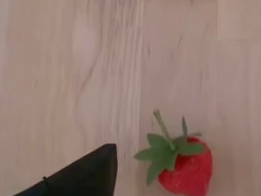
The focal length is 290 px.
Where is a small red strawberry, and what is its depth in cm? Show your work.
Position in the image: (185, 169)
Endpoints: (150, 146), (212, 166)
Size in the image = √((212 − 150)² + (166 − 146)²) = 65 px
Actual size ≈ 3.4 cm
Distance = focal length × actual size ÷ size in the image = 290 × 3.4 ÷ 65 = 15.2 cm
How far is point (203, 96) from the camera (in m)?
0.176
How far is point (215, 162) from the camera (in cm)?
16.9
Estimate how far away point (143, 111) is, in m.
0.178
